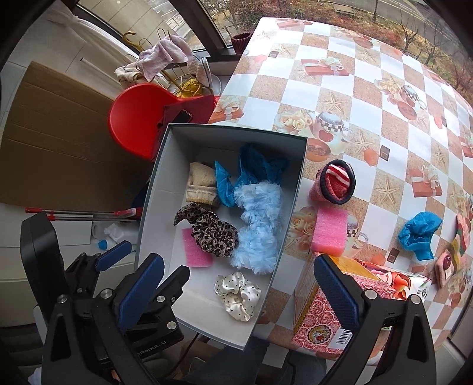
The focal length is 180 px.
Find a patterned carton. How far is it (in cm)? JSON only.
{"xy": [319, 311], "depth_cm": 12.4}
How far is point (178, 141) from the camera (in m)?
0.282
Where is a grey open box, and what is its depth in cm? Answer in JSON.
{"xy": [148, 207], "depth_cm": 25.6}
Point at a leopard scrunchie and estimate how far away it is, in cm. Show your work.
Position in the image: (213, 231)
Edge pixels: (179, 209), (233, 249)
Size in the image = √((233 − 179)² + (249 − 209)²) = 67 px
Physical size ≈ 9.9 cm
Distance = focal length × physical size ÷ size in the image = 180 × 9.9 ÷ 67 = 26.6 cm
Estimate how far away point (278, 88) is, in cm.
30.1
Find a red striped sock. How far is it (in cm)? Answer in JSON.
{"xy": [335, 182], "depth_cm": 21.2}
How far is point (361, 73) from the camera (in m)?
0.245
